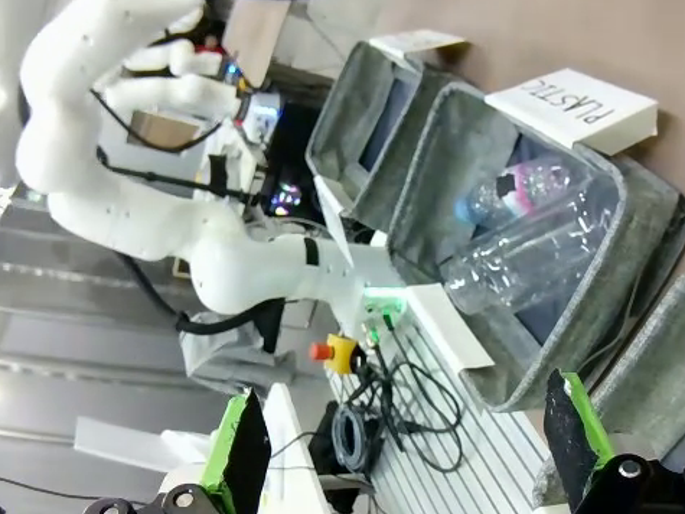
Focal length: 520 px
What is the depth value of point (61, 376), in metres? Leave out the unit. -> 3.188
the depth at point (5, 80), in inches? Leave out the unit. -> 135.9
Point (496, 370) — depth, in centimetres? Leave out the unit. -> 45.9
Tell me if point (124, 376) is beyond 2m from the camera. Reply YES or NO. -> YES
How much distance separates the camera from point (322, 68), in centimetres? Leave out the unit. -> 227.7
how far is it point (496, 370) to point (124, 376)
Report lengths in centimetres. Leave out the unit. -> 352.5
